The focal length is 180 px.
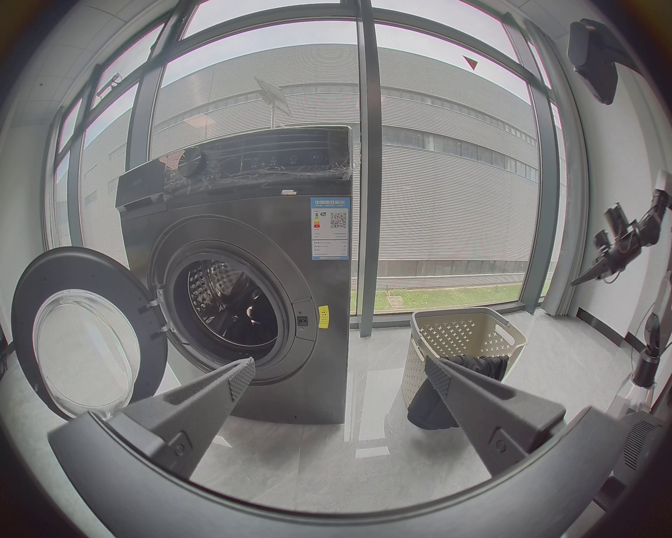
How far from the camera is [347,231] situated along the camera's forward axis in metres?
0.316

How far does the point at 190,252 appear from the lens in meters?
0.326

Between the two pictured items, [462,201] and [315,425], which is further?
[462,201]

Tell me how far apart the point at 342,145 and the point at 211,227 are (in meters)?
0.283

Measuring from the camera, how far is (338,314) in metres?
0.367

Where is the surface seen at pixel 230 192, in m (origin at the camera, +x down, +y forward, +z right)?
(-0.136, 0.282, -0.185)

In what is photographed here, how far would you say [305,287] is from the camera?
0.350 metres

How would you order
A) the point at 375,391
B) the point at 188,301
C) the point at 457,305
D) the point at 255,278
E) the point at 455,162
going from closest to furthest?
the point at 255,278 → the point at 188,301 → the point at 375,391 → the point at 455,162 → the point at 457,305

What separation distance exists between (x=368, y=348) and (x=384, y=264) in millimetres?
474

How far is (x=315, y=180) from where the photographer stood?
0.930 ft

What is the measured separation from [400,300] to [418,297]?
0.421ft

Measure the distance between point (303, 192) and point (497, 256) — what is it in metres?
1.424

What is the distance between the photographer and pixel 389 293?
1.080 meters

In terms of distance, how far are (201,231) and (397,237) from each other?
35.67 inches

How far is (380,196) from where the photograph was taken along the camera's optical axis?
0.787 metres

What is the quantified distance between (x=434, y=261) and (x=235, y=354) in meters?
1.099

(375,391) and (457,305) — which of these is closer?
(375,391)

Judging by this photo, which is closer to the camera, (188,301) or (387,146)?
(188,301)

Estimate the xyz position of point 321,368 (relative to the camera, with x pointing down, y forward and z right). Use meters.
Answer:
(0.247, 0.416, -0.033)

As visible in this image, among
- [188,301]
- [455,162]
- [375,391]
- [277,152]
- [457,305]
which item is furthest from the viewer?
[457,305]

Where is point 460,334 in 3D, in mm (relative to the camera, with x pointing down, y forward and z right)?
(271, 636, 520)

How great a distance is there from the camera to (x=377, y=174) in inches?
29.55

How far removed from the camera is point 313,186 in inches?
11.31
